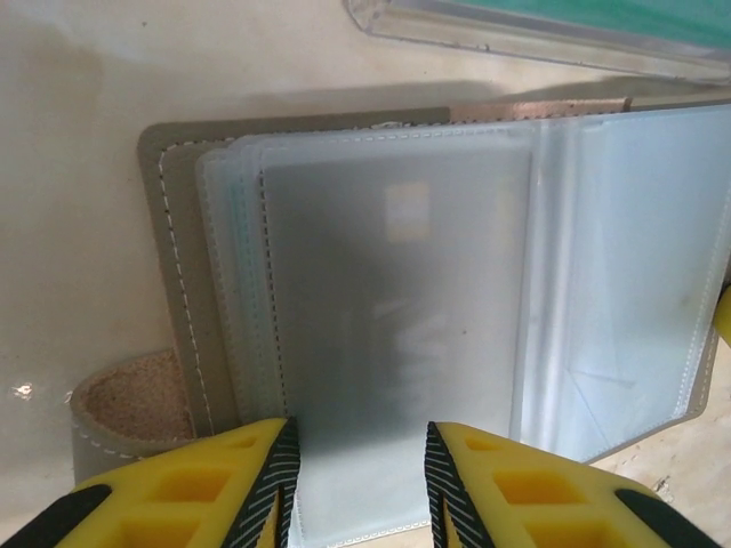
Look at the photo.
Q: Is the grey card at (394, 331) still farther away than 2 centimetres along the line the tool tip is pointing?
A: no
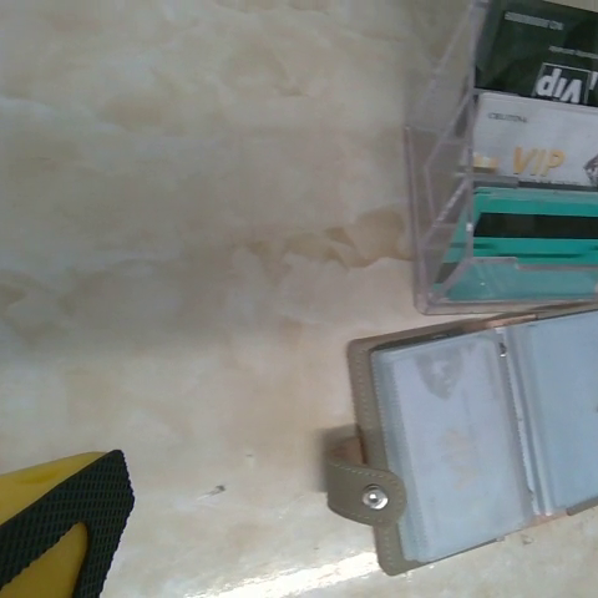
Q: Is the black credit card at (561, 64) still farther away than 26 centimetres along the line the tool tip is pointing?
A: no
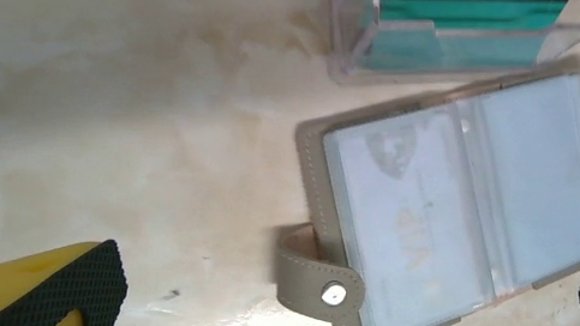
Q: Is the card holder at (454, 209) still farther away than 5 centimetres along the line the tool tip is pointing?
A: yes
